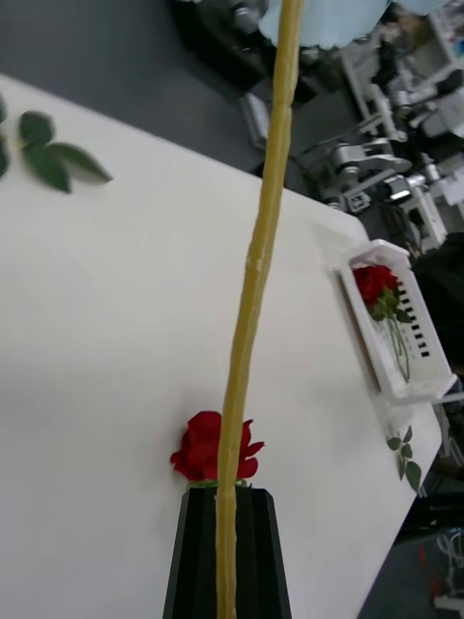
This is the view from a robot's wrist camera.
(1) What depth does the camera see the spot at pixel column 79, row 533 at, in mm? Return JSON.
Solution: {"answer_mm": 295}
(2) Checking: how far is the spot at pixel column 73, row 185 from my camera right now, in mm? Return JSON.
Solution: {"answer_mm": 408}
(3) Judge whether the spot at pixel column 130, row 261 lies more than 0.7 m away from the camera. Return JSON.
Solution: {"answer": false}
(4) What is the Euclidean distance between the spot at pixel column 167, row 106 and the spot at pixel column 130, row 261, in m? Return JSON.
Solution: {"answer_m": 1.931}
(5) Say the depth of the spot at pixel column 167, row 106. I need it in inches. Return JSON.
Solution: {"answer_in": 80.3}
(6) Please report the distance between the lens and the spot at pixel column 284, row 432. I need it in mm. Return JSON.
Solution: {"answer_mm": 538}
